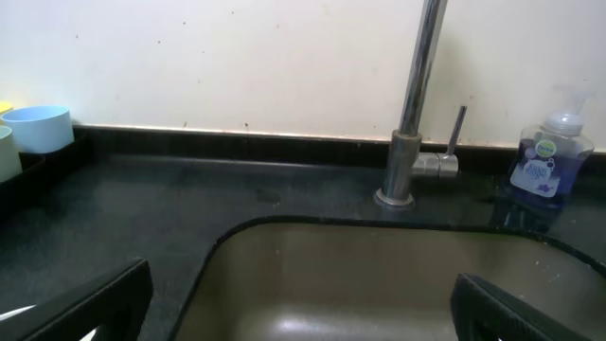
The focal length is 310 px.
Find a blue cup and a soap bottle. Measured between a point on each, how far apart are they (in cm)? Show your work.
Blue cup: at (39, 123), depth ≈ 40.8 cm
Soap bottle: at (554, 151), depth ≈ 38.5 cm
Gap in the image plane ≈ 66.9 cm
Depth gap = 40.8 − 38.5 = 2.3 cm
Straight-line distance = √(gap in the image plane² + depth gap²) = √(66.9² + 2.3²) = 66.9 cm
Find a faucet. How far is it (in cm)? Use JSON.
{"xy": [409, 162], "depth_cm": 37.3}
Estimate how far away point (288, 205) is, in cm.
38.5
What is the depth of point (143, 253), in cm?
30.9
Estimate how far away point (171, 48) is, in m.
0.437
